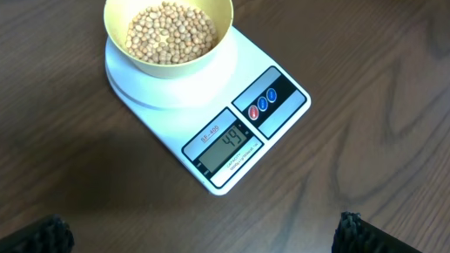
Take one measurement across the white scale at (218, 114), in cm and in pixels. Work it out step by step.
Physical size ≈ 15.1 cm
Opposite edges: (152, 131), (246, 37)
Size in the image = √((246 − 152)² + (131 − 37)²) = 133 px
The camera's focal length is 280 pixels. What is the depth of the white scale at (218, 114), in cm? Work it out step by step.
Distance from the camera = focal length × physical size ÷ size in the image = 280 × 15.1 ÷ 133 = 31.8 cm
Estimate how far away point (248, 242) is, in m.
0.27
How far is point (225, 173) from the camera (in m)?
0.28
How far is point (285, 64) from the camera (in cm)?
34.0
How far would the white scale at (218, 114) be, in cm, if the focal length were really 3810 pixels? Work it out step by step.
Distance from the camera = focal length × physical size ÷ size in the image = 3810 × 15.1 ÷ 133 = 432.6 cm
